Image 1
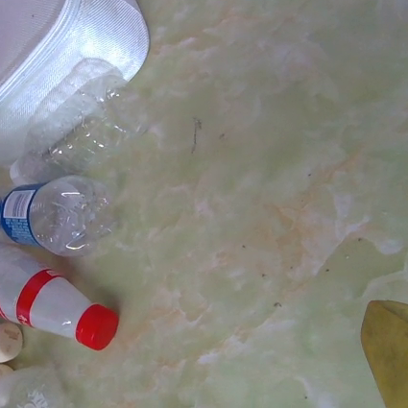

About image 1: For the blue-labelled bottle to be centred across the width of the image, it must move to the right.
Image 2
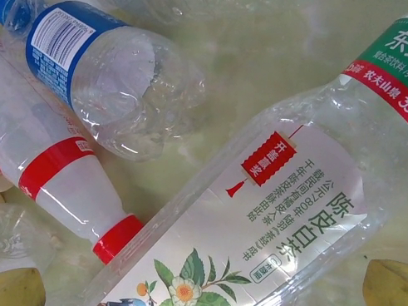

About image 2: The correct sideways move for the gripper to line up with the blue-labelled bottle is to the left.
